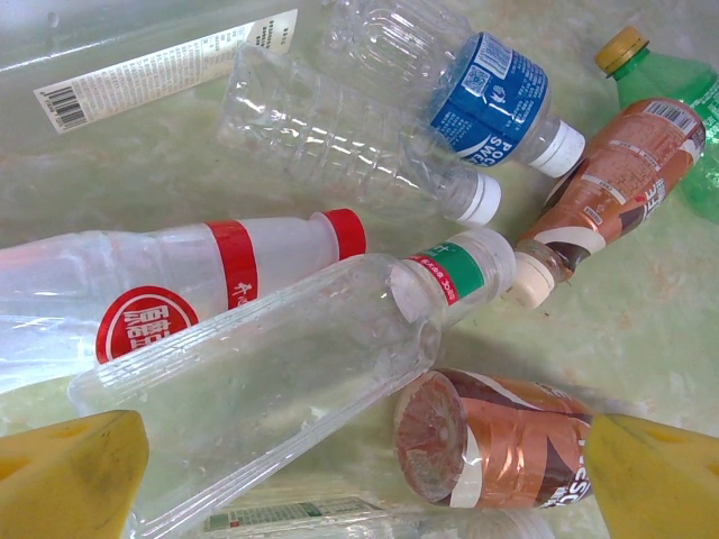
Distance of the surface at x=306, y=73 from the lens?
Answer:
I'd say 0.203 metres.
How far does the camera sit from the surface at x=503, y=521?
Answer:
It's 0.225 metres away.
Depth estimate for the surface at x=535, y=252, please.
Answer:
Close to 0.248 metres.
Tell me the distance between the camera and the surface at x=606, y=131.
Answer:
Around 0.279 metres.
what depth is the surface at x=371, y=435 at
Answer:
About 0.225 metres.
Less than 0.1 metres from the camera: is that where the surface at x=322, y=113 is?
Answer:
no
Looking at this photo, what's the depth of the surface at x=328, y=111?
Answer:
The surface at x=328, y=111 sits about 0.203 metres away.
